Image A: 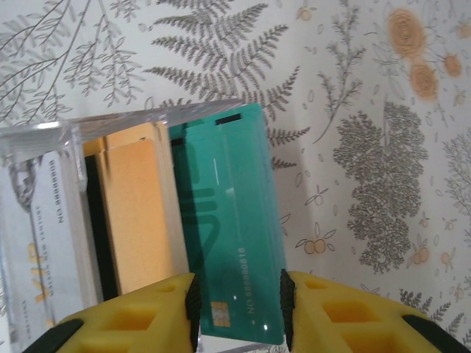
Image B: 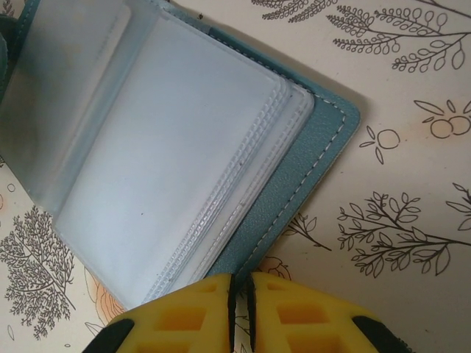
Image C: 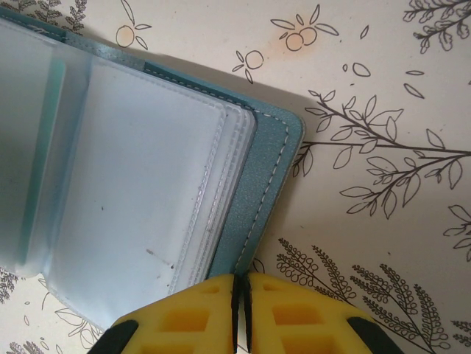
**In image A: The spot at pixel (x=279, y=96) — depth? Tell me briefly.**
Close to 7.6 inches.

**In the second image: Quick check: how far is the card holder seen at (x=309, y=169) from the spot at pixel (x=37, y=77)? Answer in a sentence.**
It comes to 4.9 inches.

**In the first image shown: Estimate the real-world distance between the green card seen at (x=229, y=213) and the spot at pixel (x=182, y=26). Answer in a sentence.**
The distance is about 5.0 inches.

